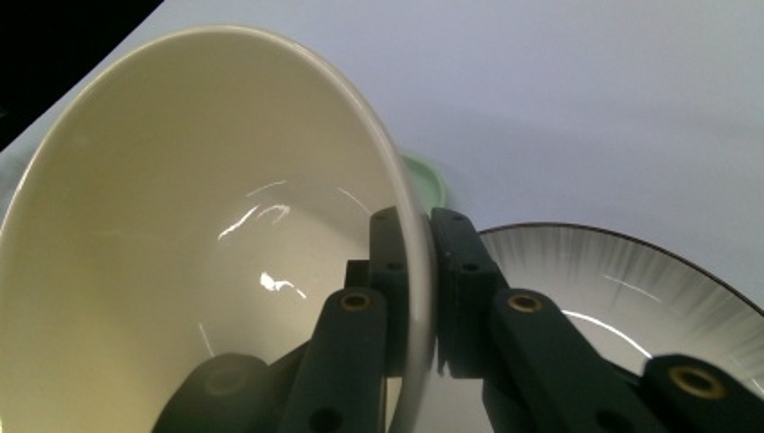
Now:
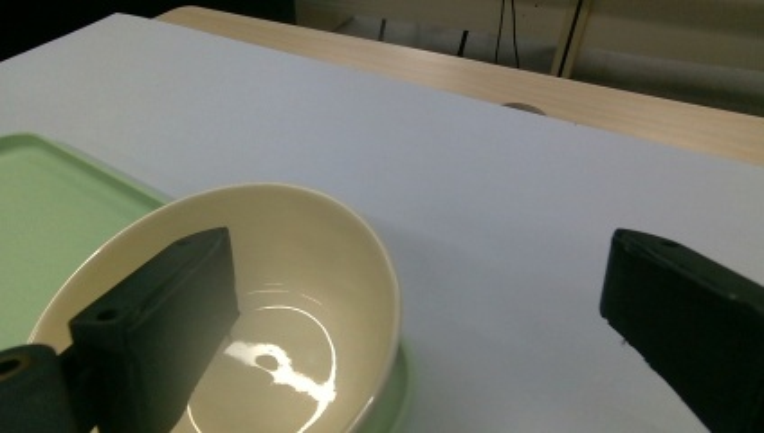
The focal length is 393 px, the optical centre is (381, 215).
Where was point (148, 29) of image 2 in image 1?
out of view
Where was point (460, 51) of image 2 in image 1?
out of view
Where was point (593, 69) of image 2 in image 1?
out of view
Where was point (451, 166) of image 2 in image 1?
[497, 38]
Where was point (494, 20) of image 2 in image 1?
out of view
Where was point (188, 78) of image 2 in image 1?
out of view
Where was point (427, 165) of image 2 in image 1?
[476, 40]
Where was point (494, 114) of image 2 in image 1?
out of view
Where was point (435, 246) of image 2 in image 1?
[474, 109]
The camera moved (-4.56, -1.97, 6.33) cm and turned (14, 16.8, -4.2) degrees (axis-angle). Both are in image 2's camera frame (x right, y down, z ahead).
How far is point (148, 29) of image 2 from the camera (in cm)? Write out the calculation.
Match in image 1: out of view, so can't triangulate
Depth ≈ 46.3 cm
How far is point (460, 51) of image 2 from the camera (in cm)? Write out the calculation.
Match in image 1: out of view, so can't triangulate
Depth ≈ 150.5 cm
